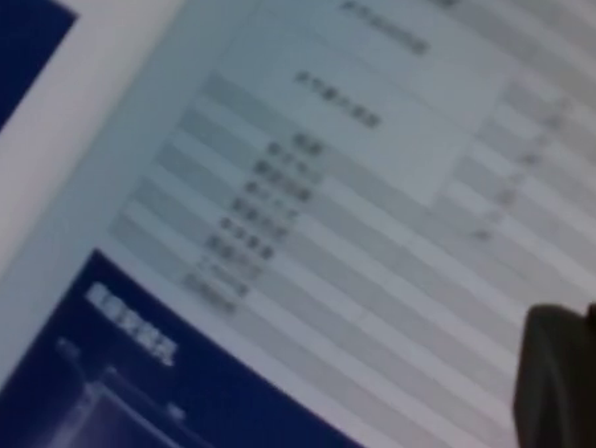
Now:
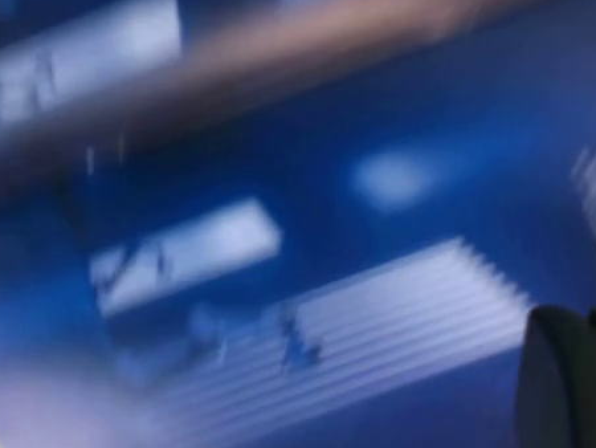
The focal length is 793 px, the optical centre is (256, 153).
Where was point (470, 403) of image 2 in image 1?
out of view
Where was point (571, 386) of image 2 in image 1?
on the gripper
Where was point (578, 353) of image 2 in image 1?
on the gripper
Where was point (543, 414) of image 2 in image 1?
on the gripper
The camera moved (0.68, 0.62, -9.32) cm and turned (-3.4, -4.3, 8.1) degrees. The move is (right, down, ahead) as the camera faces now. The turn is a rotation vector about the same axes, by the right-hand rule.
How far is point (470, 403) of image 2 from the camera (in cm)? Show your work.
Same point in image 1: out of view, so can't triangulate
Depth by eye ≈ 28.6 cm
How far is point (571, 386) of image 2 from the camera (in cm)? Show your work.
Same point in image 1: it moves with the camera, so can't triangulate
Depth by eye ≈ 8.8 cm
